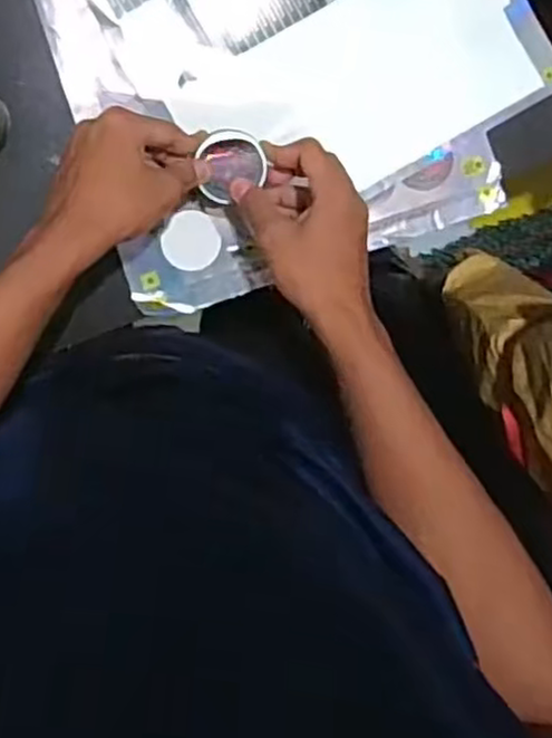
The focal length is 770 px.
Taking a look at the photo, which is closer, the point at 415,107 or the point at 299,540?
the point at 299,540

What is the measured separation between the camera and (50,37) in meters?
0.574

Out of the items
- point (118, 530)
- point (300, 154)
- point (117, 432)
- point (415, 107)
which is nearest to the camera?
point (118, 530)

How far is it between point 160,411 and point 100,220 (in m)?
0.129

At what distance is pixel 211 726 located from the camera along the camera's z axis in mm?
358

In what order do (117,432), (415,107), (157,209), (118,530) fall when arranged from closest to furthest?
(118,530) → (117,432) → (157,209) → (415,107)

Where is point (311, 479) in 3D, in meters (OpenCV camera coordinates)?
(0.017, 0.050, 0.415)

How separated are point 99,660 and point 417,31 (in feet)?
1.680

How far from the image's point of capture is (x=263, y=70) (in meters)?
0.609

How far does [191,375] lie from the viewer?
462 millimetres

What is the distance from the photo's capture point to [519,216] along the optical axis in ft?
4.661

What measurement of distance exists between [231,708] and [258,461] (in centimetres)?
10.1

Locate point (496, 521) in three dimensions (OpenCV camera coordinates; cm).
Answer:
(11.9, 7.6, 46.7)

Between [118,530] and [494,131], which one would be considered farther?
[494,131]

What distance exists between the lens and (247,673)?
365 millimetres

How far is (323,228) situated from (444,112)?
0.205m

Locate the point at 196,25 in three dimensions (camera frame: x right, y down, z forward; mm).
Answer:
(-65, -283, 593)

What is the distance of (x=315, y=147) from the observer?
1.766ft

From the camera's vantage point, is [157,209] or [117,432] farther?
[157,209]

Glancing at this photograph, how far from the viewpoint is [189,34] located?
59.5 cm

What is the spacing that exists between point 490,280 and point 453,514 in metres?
0.594

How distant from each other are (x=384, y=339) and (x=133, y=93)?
0.950ft

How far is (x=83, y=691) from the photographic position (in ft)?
1.133
